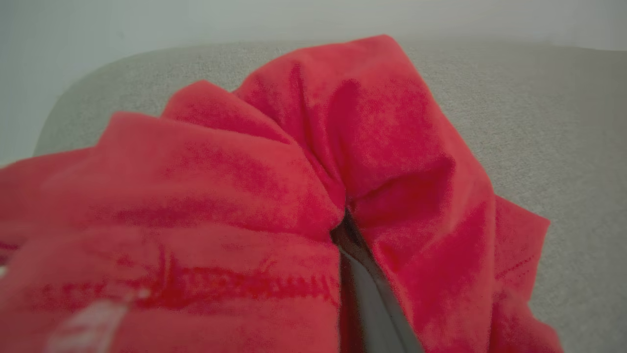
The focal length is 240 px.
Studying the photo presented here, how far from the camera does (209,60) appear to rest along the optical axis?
18.0 centimetres

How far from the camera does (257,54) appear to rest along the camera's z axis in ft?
0.606
